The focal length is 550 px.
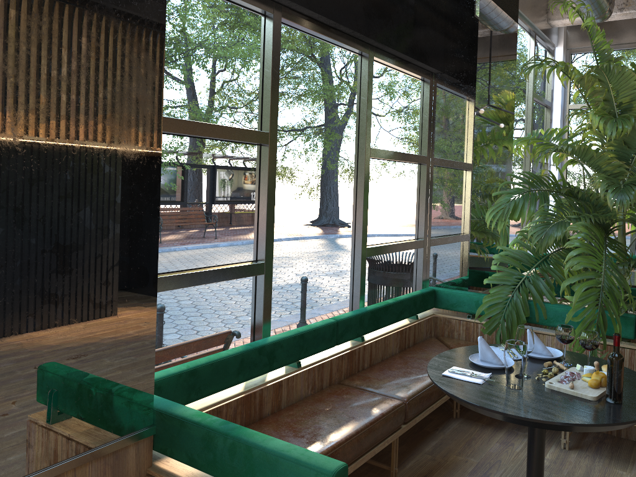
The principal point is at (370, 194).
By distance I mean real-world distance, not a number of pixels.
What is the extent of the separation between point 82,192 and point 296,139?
1641 mm

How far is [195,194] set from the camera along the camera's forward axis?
8.63ft

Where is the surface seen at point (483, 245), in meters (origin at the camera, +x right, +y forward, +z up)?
(0.97, 4.74, -0.44)

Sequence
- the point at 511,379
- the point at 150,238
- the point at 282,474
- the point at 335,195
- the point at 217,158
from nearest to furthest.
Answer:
the point at 282,474, the point at 150,238, the point at 511,379, the point at 217,158, the point at 335,195

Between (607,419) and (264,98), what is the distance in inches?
87.6

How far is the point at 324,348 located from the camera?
10.6 ft

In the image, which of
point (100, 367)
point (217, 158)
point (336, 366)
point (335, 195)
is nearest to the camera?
point (100, 367)

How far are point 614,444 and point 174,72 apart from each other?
11.6 feet

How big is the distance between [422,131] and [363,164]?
1.02 m

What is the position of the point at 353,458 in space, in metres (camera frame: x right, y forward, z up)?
(-0.08, 2.63, -1.26)

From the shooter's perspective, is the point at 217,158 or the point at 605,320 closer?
the point at 217,158

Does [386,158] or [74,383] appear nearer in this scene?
[74,383]

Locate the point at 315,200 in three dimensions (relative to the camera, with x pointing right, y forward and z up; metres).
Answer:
(-0.34, 3.43, -0.04)

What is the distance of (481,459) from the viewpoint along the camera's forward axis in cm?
340

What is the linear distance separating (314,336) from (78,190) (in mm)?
1757

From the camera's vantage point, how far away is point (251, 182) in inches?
116

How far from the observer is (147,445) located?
1938 mm

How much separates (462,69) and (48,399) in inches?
147

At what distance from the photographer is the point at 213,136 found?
8.65ft

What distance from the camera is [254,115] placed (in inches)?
116

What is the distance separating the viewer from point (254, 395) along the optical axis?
275 cm

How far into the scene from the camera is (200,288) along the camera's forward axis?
106 inches

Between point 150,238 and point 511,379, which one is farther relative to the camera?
point 511,379
